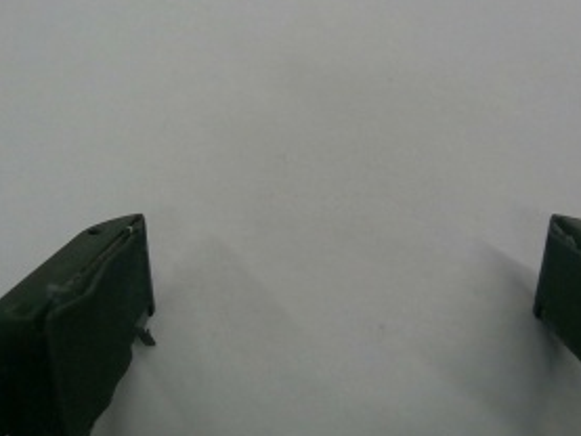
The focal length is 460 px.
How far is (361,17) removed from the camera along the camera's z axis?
0.530 ft

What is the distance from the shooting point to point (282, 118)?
14.6 cm

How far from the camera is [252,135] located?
0.476 ft

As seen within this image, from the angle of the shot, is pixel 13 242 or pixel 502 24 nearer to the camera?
pixel 13 242

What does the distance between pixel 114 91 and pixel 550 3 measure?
0.160 m

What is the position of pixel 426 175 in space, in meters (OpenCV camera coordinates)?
(0.042, -0.013, 0.140)

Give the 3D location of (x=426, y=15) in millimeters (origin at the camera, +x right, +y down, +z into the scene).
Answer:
(49, -73, 162)

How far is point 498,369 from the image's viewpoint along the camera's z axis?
0.119m

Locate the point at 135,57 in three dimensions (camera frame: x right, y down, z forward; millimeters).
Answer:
(-52, -54, 154)

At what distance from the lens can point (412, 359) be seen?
0.393 feet

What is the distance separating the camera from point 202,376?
0.119 metres

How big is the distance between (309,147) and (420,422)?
8.3 centimetres

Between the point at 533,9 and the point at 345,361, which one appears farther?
the point at 533,9

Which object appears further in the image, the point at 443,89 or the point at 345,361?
the point at 443,89

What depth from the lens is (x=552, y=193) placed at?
0.137m

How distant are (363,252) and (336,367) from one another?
33 millimetres

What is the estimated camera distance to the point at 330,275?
0.422ft

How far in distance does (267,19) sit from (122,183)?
0.078m

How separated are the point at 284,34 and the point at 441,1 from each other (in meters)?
0.060

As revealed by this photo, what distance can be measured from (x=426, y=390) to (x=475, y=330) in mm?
21

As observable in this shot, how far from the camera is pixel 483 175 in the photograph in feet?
0.458
